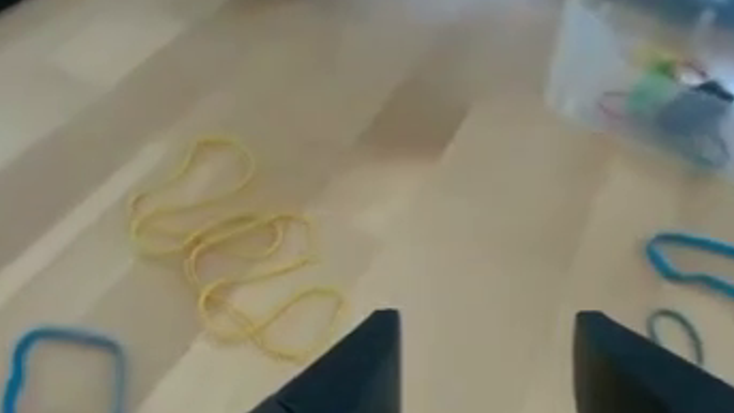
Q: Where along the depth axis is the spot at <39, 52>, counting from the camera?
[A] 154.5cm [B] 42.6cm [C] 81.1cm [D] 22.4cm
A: B
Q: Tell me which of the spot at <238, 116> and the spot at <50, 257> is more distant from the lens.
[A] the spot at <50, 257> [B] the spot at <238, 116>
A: B
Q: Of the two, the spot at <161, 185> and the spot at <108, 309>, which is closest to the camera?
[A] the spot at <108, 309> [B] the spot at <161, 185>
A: A
